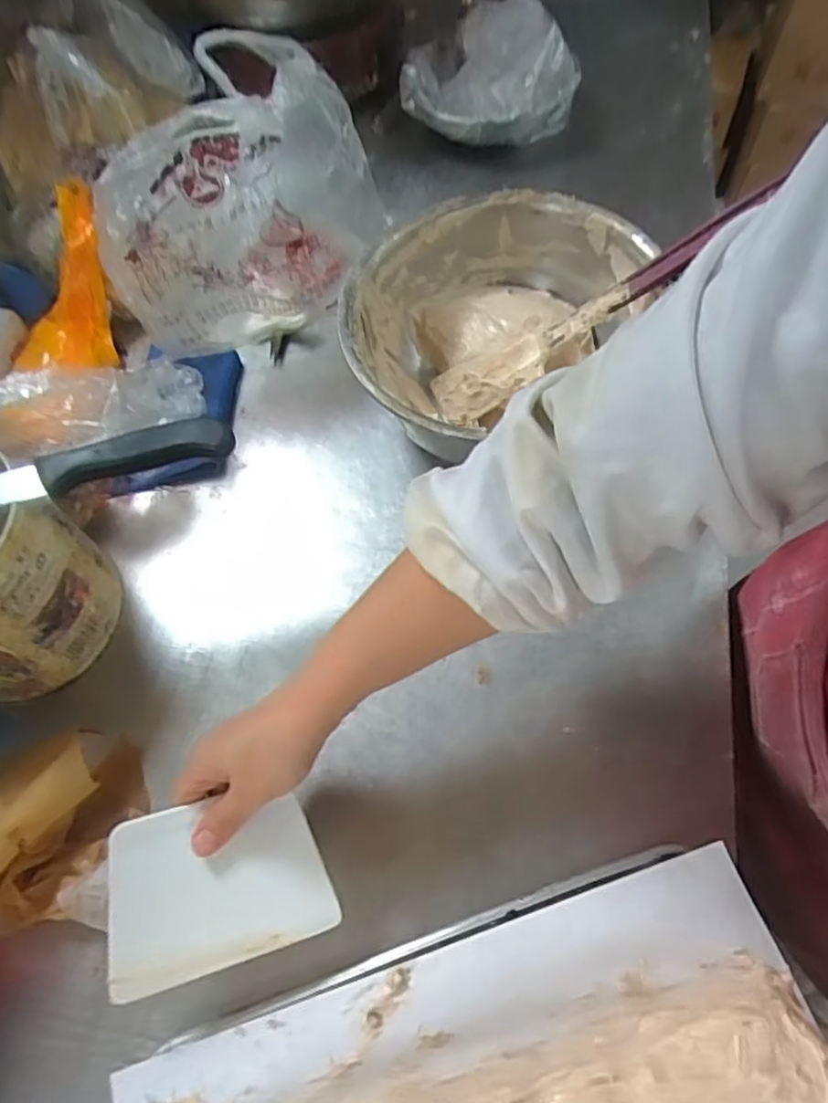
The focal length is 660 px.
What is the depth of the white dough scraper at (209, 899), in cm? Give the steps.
Endpoints: (106, 933), (321, 855)
Real span ~ 13.5 cm
Span in pixels = sqrt((321 - 106)**2 + (933 - 855)**2) = 229 px
Depth = focal length * real span / span in pixels = 660 * 13.5 / 229 = 38.9 cm
